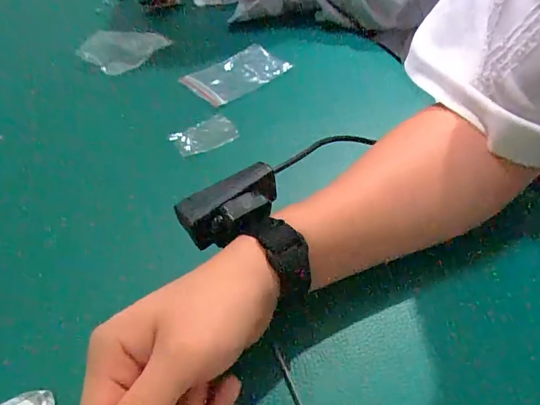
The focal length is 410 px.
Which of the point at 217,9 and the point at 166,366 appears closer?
the point at 166,366

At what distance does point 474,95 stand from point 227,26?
428mm

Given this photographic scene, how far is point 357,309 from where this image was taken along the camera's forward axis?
29.2 centimetres

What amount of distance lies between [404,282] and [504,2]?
0.198m

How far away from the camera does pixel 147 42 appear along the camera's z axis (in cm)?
51.1

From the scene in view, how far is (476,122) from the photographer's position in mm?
302

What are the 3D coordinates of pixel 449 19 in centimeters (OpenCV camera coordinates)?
(14.3, -14.5, 32.9)

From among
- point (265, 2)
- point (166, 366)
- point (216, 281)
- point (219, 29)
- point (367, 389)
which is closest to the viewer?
point (166, 366)

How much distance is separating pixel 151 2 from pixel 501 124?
52.1 centimetres

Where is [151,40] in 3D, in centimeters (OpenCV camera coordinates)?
(-14.7, -20.2, 51.5)

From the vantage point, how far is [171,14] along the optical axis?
24.77 inches

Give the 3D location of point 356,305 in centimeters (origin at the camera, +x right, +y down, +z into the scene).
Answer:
(6.1, 7.3, 29.2)

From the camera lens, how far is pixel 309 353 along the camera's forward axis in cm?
27.4

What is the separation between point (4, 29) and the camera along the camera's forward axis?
67.7cm

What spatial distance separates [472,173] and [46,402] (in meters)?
0.329

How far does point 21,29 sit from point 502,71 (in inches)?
27.84

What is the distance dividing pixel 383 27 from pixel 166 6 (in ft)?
1.052

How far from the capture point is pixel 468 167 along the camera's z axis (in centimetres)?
30.8

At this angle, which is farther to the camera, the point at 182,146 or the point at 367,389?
the point at 182,146

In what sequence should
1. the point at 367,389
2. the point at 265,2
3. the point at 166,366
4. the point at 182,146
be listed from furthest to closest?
the point at 265,2 → the point at 182,146 → the point at 367,389 → the point at 166,366

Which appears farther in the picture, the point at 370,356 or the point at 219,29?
the point at 219,29

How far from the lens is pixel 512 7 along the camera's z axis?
0.865ft

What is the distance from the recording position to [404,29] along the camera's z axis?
62.2 centimetres
